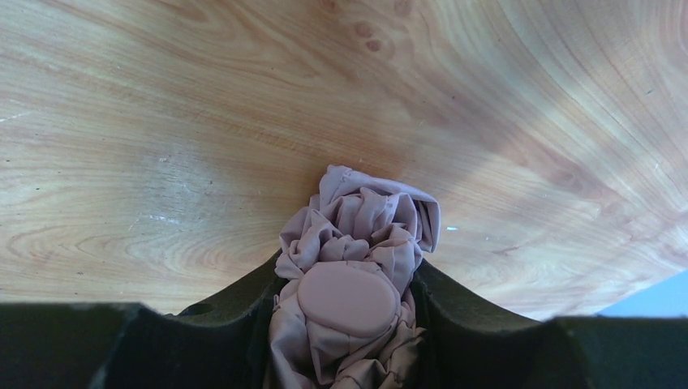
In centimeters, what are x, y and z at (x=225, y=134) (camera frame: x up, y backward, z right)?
(1.8, -9.7, -3.5)

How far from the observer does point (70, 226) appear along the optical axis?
0.349 feet

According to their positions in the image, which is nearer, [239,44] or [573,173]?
[239,44]

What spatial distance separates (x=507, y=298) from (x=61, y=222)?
1.145 ft

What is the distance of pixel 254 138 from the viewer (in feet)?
0.332

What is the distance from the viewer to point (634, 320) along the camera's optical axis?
0.034 metres

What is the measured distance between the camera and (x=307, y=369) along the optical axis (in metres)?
0.085

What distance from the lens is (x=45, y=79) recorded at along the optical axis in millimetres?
73

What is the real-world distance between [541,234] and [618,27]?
15.2 cm

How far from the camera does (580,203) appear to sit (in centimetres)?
20.9

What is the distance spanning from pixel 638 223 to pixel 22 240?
372 mm

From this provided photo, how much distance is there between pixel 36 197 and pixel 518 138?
161 millimetres

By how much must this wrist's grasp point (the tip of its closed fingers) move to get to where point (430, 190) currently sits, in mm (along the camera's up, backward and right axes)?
(21, -1, 36)

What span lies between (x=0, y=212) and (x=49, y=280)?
3.9 cm

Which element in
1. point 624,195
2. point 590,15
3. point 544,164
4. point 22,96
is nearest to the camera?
point 22,96

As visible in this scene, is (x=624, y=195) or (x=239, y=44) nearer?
(x=239, y=44)

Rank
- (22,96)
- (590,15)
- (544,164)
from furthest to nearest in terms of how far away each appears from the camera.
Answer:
(544,164) > (590,15) > (22,96)

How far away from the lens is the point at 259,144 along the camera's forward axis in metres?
0.103

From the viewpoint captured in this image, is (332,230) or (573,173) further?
(573,173)

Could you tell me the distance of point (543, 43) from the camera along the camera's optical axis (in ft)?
0.345

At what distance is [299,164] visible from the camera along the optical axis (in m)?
0.115

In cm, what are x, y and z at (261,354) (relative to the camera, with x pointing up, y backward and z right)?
(-3.1, -6.9, -1.8)

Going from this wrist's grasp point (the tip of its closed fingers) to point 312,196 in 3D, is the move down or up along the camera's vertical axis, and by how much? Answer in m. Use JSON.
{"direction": "up", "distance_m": 0.018}

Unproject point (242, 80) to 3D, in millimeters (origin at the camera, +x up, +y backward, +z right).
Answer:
(29, -86, -27)

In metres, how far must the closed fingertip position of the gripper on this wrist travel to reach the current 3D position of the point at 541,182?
0.103

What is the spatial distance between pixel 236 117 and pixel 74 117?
37 mm

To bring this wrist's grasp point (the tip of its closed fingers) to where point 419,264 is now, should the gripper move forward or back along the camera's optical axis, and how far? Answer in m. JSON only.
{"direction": "back", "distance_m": 0.042}
